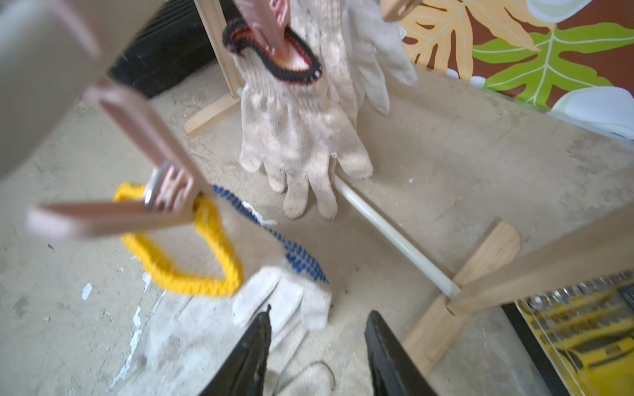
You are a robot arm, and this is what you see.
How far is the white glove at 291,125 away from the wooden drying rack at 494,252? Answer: 10.0 inches
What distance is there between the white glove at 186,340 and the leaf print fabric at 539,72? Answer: 23.7 inches
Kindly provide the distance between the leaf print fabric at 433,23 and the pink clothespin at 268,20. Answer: 16.7 inches
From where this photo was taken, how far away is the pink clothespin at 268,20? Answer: 4.2 inches
